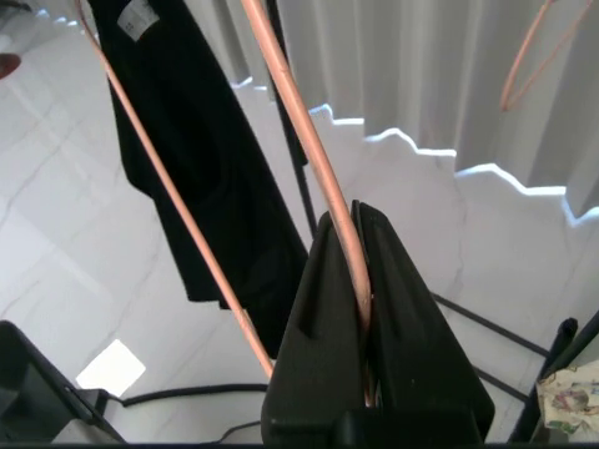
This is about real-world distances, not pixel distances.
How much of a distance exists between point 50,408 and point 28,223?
149.8cm

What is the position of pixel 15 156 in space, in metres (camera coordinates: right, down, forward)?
(-1.381, -0.332, 2.012)

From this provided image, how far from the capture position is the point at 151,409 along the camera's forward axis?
116.4 centimetres

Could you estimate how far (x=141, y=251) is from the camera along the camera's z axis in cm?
150.2

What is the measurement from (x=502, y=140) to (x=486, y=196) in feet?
0.660

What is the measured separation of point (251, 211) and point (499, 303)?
0.974 meters

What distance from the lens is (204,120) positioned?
0.413 meters

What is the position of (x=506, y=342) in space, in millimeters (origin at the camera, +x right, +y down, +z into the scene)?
(573, 327, 1091)

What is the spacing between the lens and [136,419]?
1.156m

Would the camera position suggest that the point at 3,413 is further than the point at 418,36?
No

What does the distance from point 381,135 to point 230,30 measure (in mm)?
863

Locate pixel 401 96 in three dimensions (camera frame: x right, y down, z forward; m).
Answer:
(0.396, -0.497, 1.553)

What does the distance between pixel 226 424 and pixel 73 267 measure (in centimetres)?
86.4

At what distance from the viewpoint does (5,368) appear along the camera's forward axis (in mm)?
494

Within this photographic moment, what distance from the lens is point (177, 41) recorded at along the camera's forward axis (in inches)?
14.80

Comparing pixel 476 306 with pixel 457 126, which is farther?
pixel 457 126

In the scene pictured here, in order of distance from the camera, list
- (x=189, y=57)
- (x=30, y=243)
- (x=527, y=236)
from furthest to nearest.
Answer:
1. (x=30, y=243)
2. (x=527, y=236)
3. (x=189, y=57)

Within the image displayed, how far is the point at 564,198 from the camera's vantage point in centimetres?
131.0

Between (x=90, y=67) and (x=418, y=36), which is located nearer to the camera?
(x=418, y=36)

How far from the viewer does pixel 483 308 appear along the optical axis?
1.162 m

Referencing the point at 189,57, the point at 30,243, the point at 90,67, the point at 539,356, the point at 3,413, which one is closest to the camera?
the point at 189,57

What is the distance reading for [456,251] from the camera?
4.240ft

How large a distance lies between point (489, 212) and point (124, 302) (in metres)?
1.279
